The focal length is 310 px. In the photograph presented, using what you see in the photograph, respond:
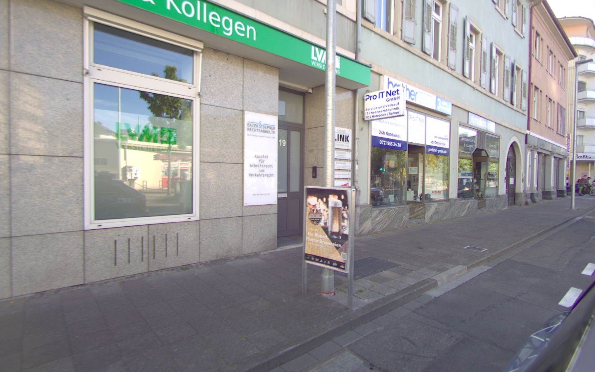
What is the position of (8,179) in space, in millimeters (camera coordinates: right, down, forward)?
(-3078, -31, 3319)

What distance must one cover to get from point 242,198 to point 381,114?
381 cm

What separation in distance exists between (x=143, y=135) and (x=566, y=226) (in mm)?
11712

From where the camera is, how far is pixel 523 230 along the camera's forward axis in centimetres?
815

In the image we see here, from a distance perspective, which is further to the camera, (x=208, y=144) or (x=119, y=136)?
(x=208, y=144)

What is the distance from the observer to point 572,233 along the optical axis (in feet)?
27.5

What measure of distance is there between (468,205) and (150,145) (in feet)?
37.1

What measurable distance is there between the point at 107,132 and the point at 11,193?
1171 mm

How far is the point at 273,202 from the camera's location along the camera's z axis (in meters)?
5.63

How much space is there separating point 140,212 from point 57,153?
1.16 metres

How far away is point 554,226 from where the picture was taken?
927 centimetres

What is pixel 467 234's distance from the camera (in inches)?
297

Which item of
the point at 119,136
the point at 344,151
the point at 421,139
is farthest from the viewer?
the point at 421,139

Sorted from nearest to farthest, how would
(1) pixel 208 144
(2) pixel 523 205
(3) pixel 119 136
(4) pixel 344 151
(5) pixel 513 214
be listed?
1. (3) pixel 119 136
2. (1) pixel 208 144
3. (4) pixel 344 151
4. (5) pixel 513 214
5. (2) pixel 523 205

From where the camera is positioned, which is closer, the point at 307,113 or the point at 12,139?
the point at 12,139

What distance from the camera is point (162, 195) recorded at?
14.5ft

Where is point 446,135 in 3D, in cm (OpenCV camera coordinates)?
(516, -154, 1037)

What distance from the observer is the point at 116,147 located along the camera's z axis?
4.05 meters

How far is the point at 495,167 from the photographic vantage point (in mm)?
14244

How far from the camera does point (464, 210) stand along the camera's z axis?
442 inches

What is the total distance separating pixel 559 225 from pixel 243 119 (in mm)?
10461

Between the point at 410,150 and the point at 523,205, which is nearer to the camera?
the point at 410,150

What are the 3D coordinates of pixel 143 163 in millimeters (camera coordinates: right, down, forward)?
(-2076, -254, 4247)
